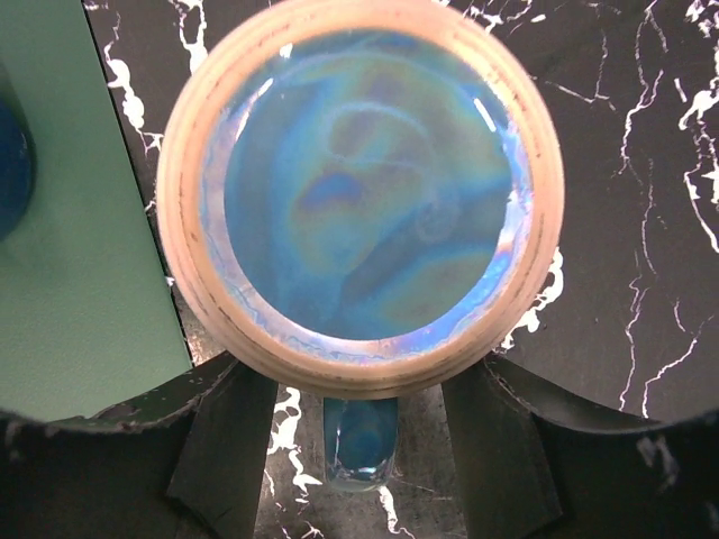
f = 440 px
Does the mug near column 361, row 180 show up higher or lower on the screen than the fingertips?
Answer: higher
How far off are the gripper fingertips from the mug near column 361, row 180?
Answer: ~7.4 cm
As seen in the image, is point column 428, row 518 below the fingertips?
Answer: yes
